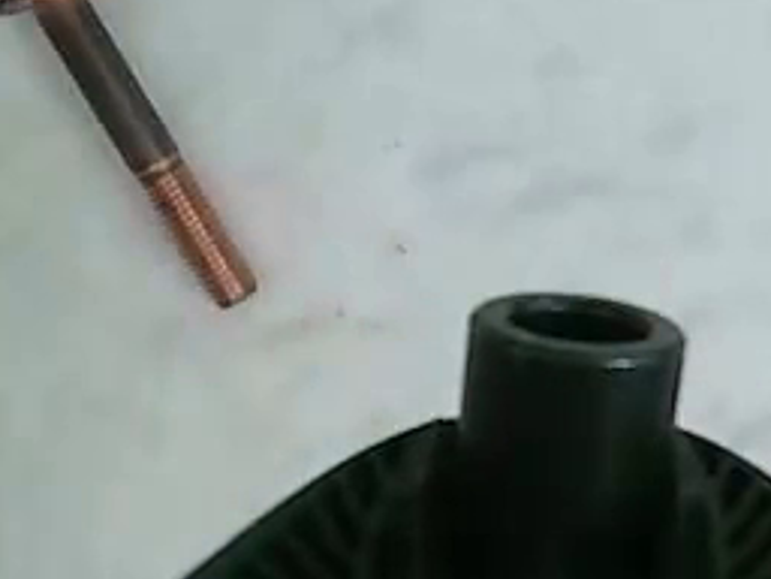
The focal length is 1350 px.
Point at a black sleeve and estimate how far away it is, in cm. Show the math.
Pixel: (564, 499)
Opposite edges: (433, 524), (689, 515)
Apparent size = √((689 − 433)² + (524 − 515)²) = 256 px
Physical size ≈ 2.4 cm
Depth = focal length × physical size ÷ apparent size = 1350 × 2.4 ÷ 256 = 12.7 cm
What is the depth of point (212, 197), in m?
0.252
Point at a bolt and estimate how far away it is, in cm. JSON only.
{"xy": [118, 113], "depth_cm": 23.4}
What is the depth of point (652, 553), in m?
0.124
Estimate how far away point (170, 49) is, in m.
0.248
